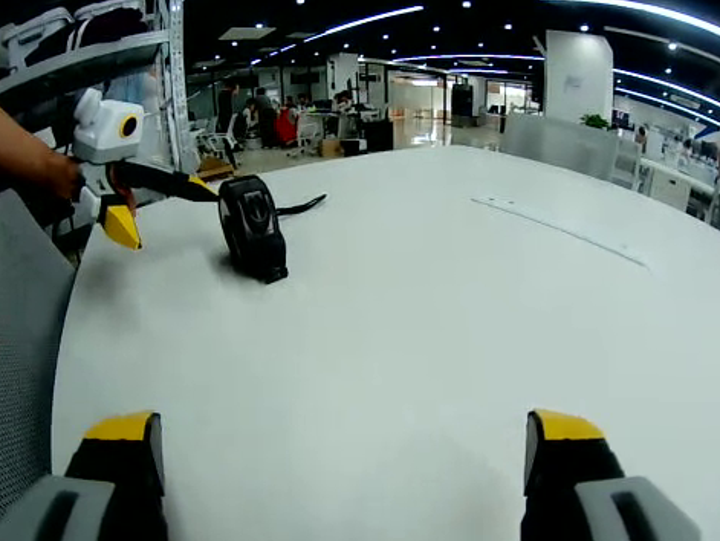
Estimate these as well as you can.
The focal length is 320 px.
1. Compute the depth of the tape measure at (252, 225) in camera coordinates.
0.283 metres.
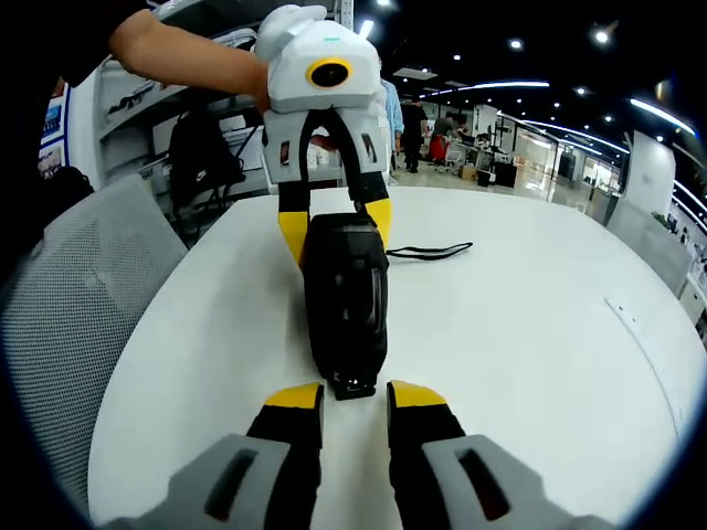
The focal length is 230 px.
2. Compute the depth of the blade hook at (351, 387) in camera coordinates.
0.126 metres.
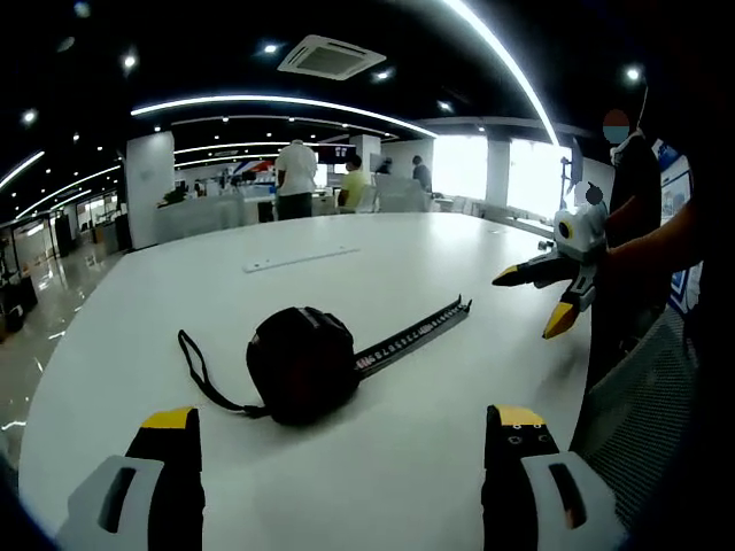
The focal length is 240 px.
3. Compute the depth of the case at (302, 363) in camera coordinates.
0.160 metres.
